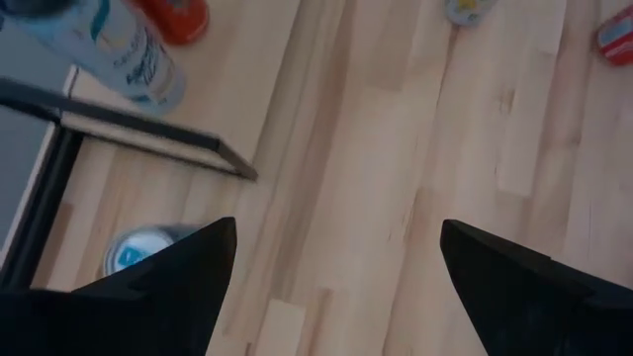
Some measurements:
In the wrist cam view, is the orange aluminium can near column 179, row 16 up or down from where the gripper points, and by how much?
98 mm up
Please estimate how far the orange aluminium can near column 179, row 16 lies ahead of the gripper tips along its pointing axis.
224 mm
What about the blue-topped can near column 93, row 30, within 300 mm of the jaw tips? (Y/N)
Y
how far sideways is the orange aluminium can near column 179, row 16 from the tool tip
137 mm left
